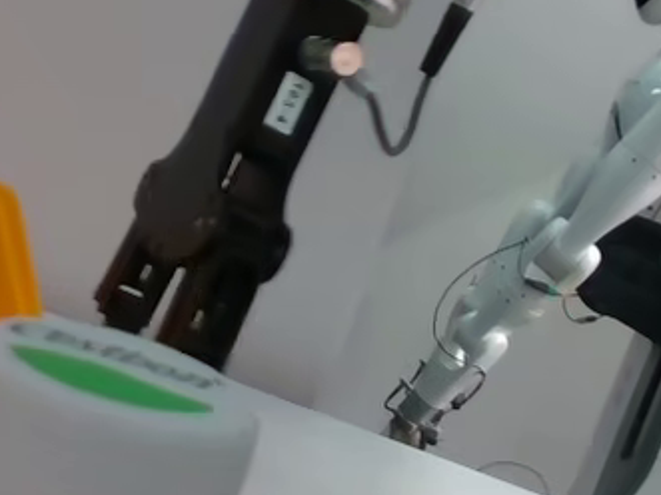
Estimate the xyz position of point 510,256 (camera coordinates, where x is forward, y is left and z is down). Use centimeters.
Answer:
(204.0, -30.2, 1.5)

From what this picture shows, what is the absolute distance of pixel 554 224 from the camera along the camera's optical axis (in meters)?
1.99

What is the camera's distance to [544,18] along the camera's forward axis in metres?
2.69

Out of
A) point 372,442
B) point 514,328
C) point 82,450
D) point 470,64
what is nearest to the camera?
point 82,450

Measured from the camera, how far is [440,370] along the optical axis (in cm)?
202.2

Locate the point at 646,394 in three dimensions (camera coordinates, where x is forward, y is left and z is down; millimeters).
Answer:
(2084, -539, 252)

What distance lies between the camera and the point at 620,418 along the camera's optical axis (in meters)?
2.11

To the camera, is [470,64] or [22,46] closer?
[22,46]

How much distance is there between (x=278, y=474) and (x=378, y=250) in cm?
23.9

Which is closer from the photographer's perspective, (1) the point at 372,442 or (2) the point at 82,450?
(2) the point at 82,450

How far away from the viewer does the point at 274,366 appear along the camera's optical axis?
0.86m

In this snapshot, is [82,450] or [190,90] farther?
[190,90]

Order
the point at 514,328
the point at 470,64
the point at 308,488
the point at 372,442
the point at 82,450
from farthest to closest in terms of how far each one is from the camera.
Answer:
the point at 470,64 > the point at 514,328 > the point at 372,442 > the point at 308,488 > the point at 82,450

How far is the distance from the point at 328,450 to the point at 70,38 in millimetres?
338

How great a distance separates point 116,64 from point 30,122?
7.3 cm

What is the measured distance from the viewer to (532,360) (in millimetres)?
2596

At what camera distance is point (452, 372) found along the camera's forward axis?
2003mm

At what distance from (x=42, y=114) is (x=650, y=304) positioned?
4.607ft

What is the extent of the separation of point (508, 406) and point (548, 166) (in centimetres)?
55.5

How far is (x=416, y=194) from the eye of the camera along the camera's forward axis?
2.76 m

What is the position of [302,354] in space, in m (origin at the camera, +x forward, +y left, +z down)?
(0.859, 0.020, 0.076)

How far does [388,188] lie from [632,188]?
115.9cm

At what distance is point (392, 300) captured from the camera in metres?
2.79
